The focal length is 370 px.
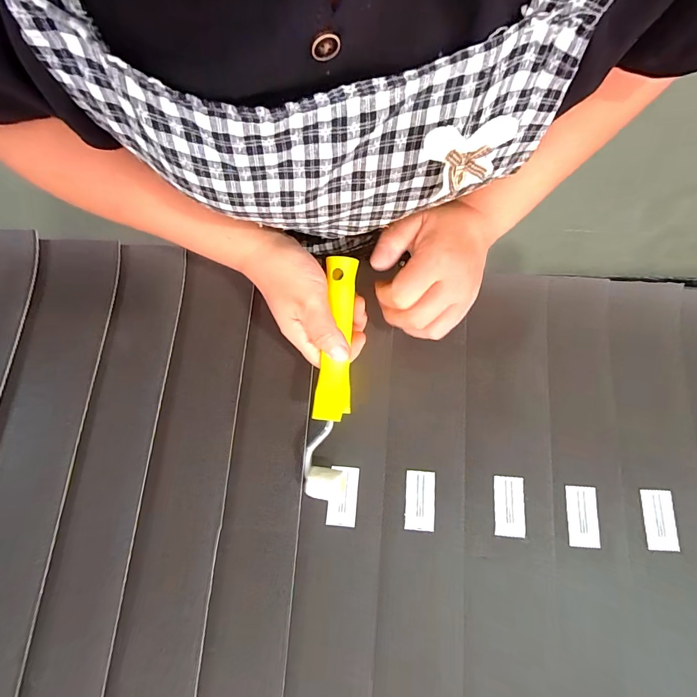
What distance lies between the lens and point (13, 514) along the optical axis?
33.4 cm

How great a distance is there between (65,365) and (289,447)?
239 millimetres

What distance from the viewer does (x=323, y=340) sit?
282mm

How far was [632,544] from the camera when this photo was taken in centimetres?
33.0

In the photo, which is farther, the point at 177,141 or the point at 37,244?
the point at 37,244

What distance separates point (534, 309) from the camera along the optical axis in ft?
1.23

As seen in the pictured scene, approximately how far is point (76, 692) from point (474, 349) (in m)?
0.45

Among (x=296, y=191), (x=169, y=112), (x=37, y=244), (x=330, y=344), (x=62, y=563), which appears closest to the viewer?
(x=169, y=112)

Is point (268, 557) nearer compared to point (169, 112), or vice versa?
point (169, 112)

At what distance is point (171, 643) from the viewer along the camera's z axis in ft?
1.02

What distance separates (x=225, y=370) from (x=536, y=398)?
0.995ft

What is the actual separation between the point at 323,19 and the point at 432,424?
0.30 m

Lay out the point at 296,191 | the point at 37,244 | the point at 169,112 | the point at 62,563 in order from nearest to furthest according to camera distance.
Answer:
the point at 169,112
the point at 296,191
the point at 62,563
the point at 37,244

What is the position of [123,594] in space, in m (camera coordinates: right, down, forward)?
(-0.192, 0.211, 0.319)

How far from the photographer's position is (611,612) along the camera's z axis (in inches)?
12.39

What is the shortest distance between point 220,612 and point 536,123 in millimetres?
420

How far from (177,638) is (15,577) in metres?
0.15

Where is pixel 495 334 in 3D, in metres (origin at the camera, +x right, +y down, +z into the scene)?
(0.145, -0.014, 0.370)

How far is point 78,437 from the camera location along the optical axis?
35.1cm

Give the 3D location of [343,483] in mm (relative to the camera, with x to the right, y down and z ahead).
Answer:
(-5, 122, 338)

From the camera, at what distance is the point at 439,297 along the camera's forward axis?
0.954 feet

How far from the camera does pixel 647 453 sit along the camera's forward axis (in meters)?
0.35

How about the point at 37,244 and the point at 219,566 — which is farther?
the point at 37,244
